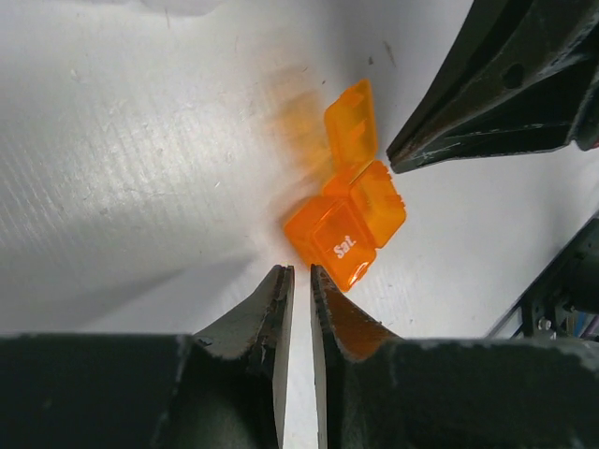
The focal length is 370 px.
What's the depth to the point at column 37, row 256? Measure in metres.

It's roughly 0.119 m from the lens.

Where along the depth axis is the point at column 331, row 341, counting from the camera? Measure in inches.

About 2.8 in from the camera.

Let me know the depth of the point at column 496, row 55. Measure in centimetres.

13.1 cm, roughly.

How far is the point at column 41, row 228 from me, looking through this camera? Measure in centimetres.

Estimated at 11.9 cm.

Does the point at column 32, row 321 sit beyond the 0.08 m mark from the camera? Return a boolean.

True

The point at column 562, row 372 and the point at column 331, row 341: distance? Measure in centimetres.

My estimate is 4.5 cm.

